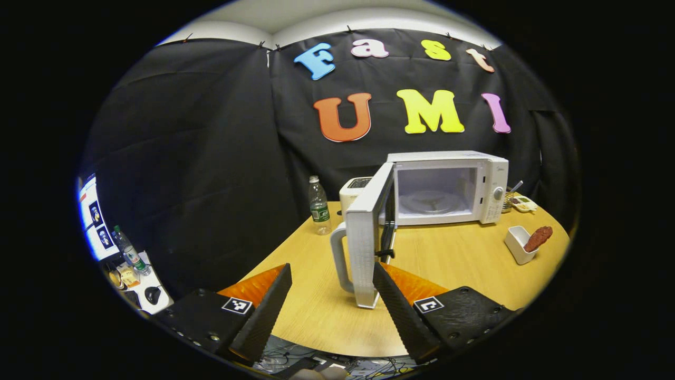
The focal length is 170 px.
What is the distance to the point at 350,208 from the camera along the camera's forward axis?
7.11 inches

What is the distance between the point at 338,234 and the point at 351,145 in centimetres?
69.2

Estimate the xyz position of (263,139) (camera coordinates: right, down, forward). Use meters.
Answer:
(-0.372, -0.307, 0.765)

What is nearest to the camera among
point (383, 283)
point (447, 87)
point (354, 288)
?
point (383, 283)

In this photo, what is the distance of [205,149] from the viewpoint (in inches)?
22.35

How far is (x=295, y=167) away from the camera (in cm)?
90.7

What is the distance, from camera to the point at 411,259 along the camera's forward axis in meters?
0.357

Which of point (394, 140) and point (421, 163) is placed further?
point (394, 140)

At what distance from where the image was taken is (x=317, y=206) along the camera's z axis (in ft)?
1.685

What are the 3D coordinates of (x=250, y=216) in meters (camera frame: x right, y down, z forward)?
(-0.424, 0.136, 0.753)

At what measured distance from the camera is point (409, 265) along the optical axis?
34.0 centimetres

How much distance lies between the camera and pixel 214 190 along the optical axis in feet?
2.042

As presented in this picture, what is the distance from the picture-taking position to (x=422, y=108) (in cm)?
68.8

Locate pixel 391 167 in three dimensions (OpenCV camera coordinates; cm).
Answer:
(13.8, -7.2, 40.0)

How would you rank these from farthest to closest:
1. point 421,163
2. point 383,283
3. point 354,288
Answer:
point 421,163 > point 354,288 > point 383,283

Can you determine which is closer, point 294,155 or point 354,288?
point 354,288

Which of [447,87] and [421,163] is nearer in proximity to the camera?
[421,163]

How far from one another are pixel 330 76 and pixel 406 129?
54.3 centimetres

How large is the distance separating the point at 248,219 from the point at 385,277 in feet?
2.604

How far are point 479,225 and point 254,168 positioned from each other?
38.63 inches

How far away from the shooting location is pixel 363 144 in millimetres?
806

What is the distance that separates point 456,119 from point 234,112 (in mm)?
1145

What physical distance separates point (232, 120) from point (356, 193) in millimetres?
710
